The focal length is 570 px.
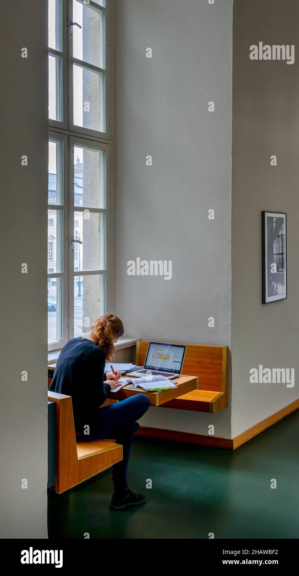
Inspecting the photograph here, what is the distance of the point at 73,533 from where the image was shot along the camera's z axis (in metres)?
3.41

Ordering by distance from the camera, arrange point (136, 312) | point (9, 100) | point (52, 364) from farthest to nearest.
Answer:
1. point (136, 312)
2. point (52, 364)
3. point (9, 100)

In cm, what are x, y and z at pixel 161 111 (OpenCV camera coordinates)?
(11, -162, 523)

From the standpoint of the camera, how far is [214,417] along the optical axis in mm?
4996

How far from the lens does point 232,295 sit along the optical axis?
4.92 m

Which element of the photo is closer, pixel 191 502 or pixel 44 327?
pixel 44 327

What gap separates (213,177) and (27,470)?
10.1 ft

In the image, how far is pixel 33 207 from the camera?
2846mm

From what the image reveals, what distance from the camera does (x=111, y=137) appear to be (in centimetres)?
543

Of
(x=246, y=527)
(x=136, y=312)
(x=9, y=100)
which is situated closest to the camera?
(x=9, y=100)

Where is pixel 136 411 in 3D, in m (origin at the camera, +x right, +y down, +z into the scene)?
(-0.09, 0.84, 3.84)

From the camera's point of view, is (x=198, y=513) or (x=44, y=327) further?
(x=198, y=513)

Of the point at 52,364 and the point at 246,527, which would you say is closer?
the point at 246,527

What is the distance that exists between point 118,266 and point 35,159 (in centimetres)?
271

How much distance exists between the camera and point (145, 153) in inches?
211

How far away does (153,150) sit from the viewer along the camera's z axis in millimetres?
5301

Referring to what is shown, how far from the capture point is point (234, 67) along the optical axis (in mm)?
4852

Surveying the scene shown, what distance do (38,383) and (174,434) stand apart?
257cm

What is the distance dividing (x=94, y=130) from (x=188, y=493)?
126 inches

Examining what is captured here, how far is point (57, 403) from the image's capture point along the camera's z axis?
3104mm

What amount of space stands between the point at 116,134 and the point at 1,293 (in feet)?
10.5

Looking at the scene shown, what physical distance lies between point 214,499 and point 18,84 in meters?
2.95

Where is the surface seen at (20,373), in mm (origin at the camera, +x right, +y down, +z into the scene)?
(-630, 416, 2773)
